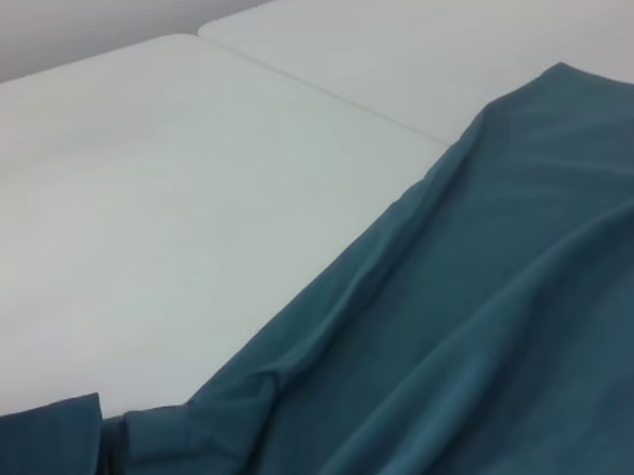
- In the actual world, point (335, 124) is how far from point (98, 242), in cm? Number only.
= 21.1
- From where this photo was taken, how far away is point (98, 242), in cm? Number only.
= 54.9
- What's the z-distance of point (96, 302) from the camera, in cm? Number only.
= 49.1
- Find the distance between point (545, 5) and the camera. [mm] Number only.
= 847
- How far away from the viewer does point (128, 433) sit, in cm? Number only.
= 38.9
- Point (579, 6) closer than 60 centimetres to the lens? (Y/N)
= N.
